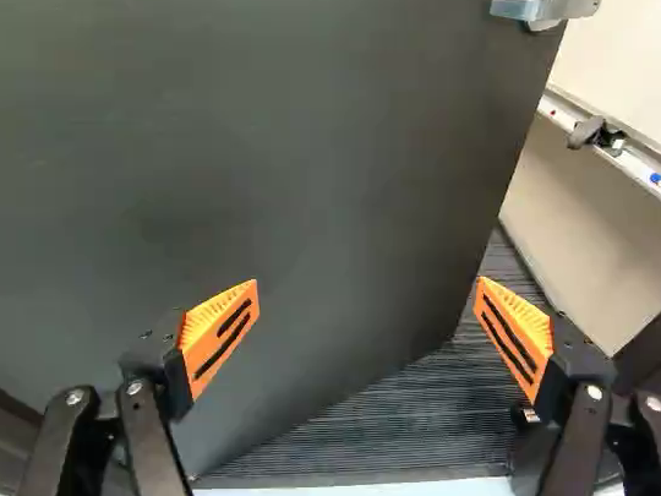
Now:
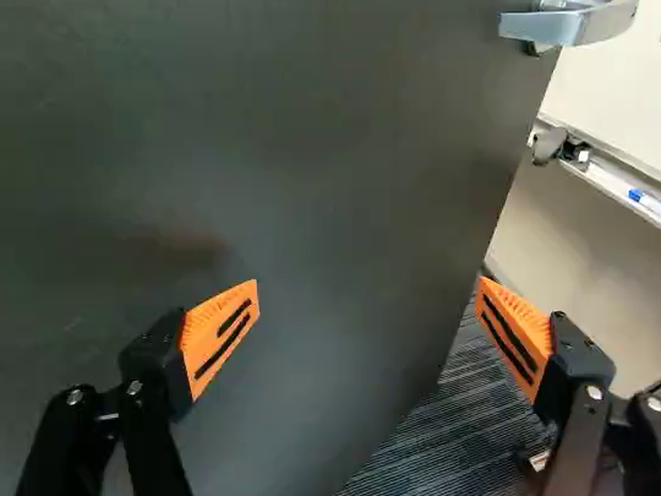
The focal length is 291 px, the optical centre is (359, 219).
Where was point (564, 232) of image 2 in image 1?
[601, 224]
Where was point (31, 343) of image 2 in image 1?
[236, 129]
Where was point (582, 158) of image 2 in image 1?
[616, 146]
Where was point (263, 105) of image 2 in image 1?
[344, 40]
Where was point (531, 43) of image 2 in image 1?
[525, 22]
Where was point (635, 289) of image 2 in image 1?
[659, 280]
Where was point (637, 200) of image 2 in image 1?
[656, 183]
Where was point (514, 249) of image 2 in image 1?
[552, 241]
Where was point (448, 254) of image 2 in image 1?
[460, 189]
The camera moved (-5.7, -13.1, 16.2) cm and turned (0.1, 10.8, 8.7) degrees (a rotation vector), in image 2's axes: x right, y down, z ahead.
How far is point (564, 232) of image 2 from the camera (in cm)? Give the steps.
Match in image 1: (601, 224)
Lens distortion: small
Corrected for the turn = (601, 224) rotated by (-0.1, -10.8, -8.7) degrees = (518, 195)
Disparity in x = 518 - 564 = -46 px
Pixels from centre = 518 - 359 = 159 px
Depth = (focal length * move right - pixels from centre * move ahead) / disparity = (291 * (-5.7) - 159 * 16.2) / (-46) = (-1658.7 - 2575.8) / (-46) = -4234.5 / (-46) = 92.1 cm
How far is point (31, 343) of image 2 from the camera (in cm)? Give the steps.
Match in image 1: (236, 129)
Lens distortion: too large to triangulate
Estimated depth ~ 12.9 cm
